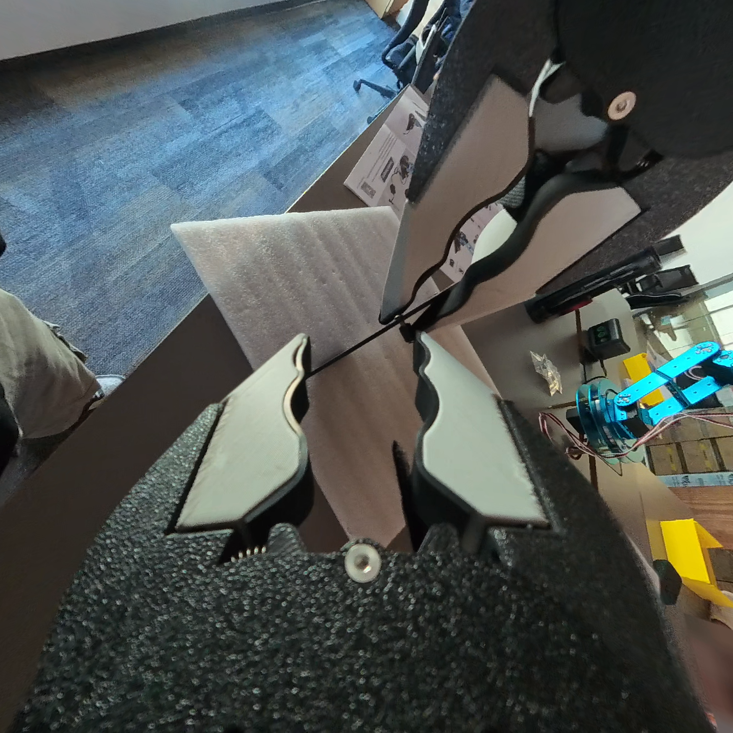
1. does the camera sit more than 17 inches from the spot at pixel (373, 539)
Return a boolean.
False
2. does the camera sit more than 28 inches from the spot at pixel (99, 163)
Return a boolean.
True
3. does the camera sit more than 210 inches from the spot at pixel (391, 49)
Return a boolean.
False
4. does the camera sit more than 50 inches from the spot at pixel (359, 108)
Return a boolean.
True
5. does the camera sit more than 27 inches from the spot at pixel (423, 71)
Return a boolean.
True
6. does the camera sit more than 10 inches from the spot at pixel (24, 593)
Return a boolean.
False
